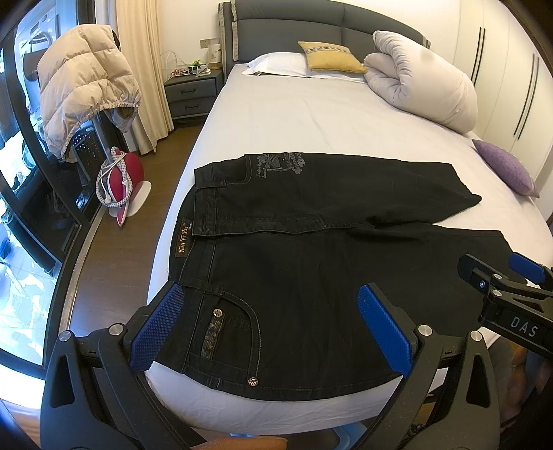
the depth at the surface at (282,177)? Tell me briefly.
In this image, the depth of the surface at (282,177) is roughly 39.5 cm.
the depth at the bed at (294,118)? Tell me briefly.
In this image, the depth of the bed at (294,118) is roughly 63.3 cm.
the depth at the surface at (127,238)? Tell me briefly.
In this image, the depth of the surface at (127,238) is roughly 104.3 cm.
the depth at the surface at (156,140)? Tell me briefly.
In this image, the depth of the surface at (156,140) is roughly 149.0 cm.
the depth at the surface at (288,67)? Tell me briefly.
In this image, the depth of the surface at (288,67) is roughly 114.8 cm.
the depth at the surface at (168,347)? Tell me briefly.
In this image, the depth of the surface at (168,347) is roughly 20.3 cm.
